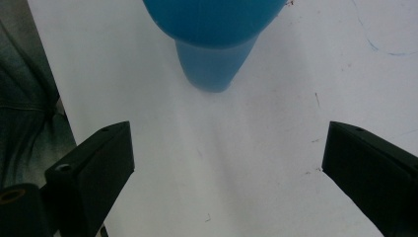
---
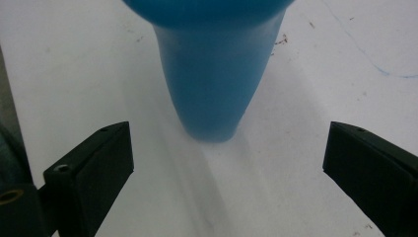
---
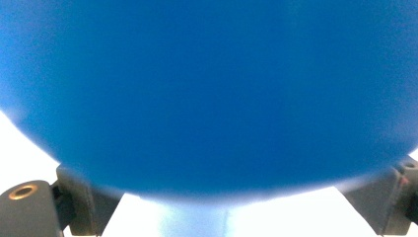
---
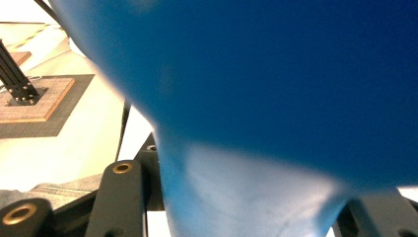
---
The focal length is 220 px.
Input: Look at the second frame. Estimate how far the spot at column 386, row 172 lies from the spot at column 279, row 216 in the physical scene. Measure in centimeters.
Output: 11
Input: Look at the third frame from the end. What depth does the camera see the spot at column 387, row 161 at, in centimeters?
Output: 7
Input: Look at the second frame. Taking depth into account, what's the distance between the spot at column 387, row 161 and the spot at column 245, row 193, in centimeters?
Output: 11
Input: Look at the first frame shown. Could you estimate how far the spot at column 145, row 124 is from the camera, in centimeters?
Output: 21
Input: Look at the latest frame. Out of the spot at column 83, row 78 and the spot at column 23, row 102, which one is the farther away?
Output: spot at column 83, row 78
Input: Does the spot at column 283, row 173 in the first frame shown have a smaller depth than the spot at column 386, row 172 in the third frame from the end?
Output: No
